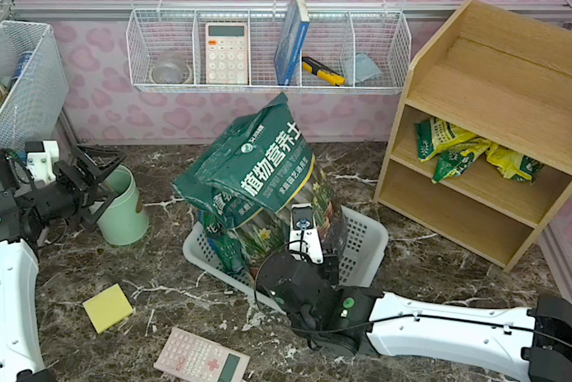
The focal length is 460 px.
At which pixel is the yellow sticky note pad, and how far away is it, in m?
(104, 310), 0.936 m
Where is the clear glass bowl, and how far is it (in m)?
(162, 73), 0.984 m
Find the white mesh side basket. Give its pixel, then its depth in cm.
(34, 70), 89.0 cm
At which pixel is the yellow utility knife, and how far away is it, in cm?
(328, 73), 98.4 cm
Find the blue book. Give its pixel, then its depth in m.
(292, 33), 0.893 m
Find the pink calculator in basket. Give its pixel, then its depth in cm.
(227, 60), 96.5 cm
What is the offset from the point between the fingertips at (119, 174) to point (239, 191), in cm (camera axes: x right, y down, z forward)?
19.9, 2.7, -1.1
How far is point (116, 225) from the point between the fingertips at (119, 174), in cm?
27.3
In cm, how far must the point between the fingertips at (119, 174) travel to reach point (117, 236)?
32.2
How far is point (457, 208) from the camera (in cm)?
106.6
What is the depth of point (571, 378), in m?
0.426
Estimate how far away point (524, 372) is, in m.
0.455
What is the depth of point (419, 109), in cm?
85.1
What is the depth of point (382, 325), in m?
0.551
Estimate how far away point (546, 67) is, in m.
0.906
